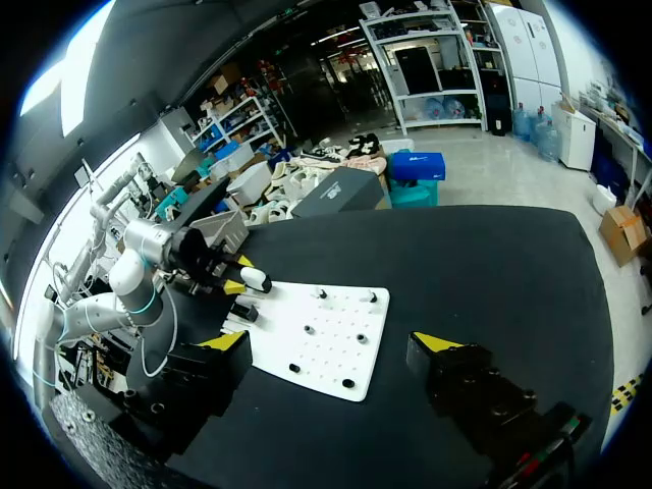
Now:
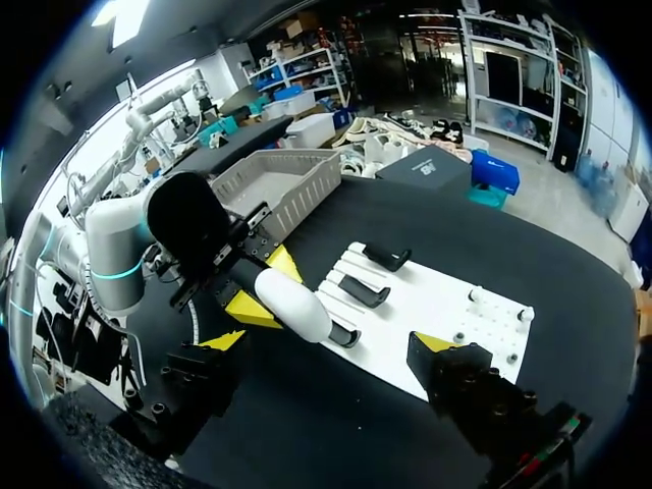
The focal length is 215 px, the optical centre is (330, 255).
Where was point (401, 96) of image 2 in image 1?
[335, 120]
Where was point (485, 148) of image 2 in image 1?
[408, 146]
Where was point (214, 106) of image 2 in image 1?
[160, 183]
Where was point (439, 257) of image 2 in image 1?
[305, 271]
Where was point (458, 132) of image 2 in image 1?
[373, 143]
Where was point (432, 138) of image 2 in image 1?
[349, 157]
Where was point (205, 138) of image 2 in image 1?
[162, 212]
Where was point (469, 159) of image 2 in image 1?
[382, 166]
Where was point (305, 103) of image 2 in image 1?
[243, 156]
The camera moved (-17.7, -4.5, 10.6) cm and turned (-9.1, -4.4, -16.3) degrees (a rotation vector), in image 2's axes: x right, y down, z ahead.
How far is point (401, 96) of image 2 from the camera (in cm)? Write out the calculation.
In image 1: (335, 120)
Lens distortion: too large to triangulate
Depth by eye ≈ 314.8 cm
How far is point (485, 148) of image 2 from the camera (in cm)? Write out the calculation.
In image 1: (408, 146)
Lens distortion: too large to triangulate
Depth by eye ≈ 107.8 cm
